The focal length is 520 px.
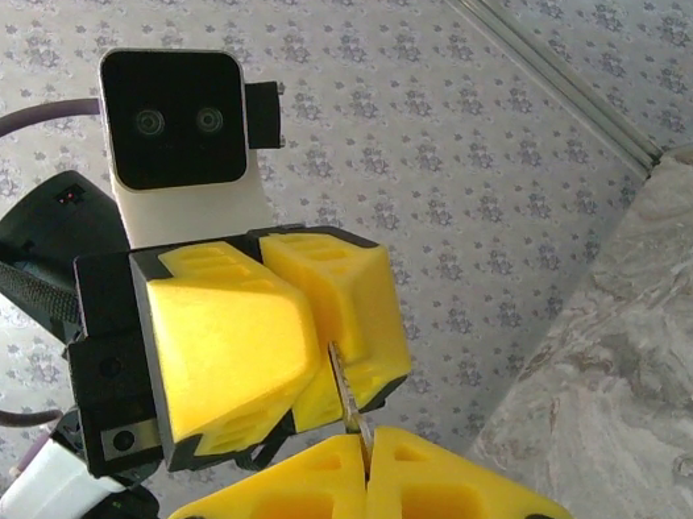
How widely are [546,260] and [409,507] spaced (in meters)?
0.81

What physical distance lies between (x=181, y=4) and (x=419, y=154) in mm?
405

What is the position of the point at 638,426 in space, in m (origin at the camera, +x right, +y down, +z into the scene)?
(0.298, 0.170, 0.510)

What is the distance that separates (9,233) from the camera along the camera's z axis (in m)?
0.22

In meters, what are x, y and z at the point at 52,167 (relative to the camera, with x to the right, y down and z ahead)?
(-0.395, -0.123, 0.698)

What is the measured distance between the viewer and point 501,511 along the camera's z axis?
6.4 centimetres

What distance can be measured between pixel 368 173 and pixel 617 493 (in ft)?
1.69

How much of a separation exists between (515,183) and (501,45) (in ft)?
0.72

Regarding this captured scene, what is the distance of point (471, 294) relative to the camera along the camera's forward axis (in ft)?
2.63

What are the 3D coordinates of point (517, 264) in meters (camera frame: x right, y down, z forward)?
(0.273, 0.007, 0.814)

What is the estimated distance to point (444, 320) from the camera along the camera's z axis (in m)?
0.80

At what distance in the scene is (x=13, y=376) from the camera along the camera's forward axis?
0.69 meters

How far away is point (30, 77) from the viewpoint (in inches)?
27.52

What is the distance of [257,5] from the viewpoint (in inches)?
29.59

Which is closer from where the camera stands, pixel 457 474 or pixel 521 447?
pixel 457 474

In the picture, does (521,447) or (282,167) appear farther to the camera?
(282,167)

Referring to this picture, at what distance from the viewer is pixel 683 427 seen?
46.6 centimetres

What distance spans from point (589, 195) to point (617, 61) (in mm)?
211

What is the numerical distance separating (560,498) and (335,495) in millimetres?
566

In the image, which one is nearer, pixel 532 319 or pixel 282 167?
pixel 282 167

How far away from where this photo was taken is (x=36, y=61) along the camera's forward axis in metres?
0.70

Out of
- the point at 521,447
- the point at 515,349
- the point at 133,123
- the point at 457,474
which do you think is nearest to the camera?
the point at 457,474

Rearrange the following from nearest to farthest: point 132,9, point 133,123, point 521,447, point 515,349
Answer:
1. point 133,123
2. point 521,447
3. point 132,9
4. point 515,349
